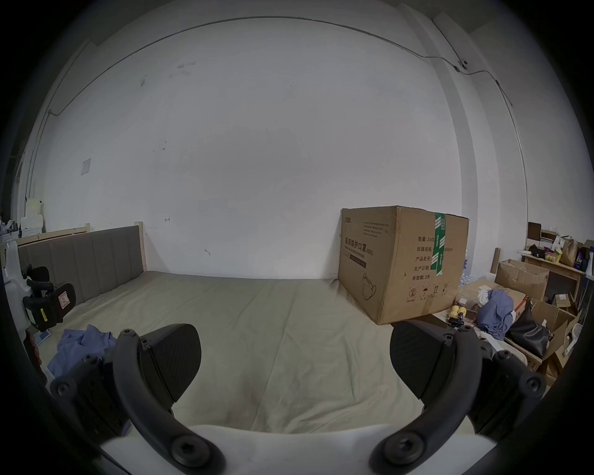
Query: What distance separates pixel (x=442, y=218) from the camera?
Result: About 0.603 m
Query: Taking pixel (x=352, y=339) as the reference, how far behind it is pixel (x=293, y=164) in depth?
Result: About 0.549 m
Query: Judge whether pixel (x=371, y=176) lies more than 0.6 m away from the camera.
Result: Yes
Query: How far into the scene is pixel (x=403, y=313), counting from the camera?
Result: About 0.646 m
